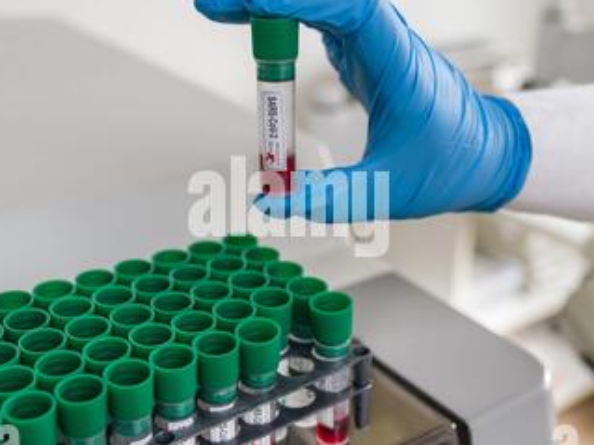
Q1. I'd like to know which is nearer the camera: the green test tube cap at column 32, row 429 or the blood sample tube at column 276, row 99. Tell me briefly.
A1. Should be the green test tube cap.

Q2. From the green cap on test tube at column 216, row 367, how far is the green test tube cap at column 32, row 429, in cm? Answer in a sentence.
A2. It's about 7.2 cm.

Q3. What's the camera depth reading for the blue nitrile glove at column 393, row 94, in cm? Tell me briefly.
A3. Roughly 52.9 cm.

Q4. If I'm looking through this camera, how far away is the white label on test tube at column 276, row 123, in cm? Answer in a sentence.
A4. It's 50.7 cm away.

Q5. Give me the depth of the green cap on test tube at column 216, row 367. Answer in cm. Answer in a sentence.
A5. It's about 46.3 cm away.

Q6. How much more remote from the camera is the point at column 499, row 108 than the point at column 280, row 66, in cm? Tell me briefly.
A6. Looks like 9.9 cm.

